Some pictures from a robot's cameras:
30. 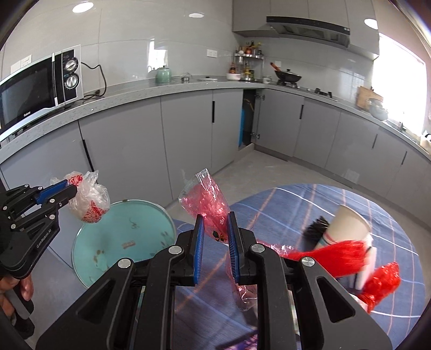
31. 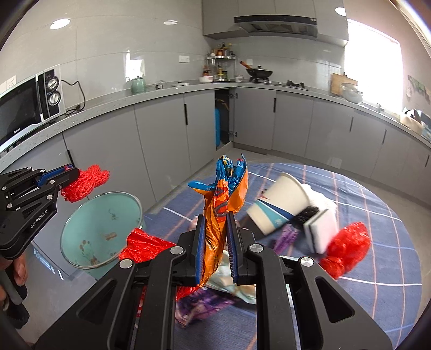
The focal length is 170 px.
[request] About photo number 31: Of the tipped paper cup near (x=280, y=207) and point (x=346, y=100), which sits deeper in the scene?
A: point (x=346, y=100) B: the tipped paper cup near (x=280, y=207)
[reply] A
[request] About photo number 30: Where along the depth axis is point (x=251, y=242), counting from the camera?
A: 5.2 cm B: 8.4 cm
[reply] B
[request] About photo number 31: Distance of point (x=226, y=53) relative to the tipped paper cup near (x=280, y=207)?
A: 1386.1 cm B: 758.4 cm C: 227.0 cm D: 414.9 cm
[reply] C
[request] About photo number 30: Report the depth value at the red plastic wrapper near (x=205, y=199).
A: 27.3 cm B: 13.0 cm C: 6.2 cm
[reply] B
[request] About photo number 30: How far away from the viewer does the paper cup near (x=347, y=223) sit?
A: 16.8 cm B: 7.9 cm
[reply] A
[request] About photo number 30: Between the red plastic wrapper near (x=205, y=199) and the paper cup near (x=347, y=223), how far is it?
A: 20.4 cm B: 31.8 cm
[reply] A
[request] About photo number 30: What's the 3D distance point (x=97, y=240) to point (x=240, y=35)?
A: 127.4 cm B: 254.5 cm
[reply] B
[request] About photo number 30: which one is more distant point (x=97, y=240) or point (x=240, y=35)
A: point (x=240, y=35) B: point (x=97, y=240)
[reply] A
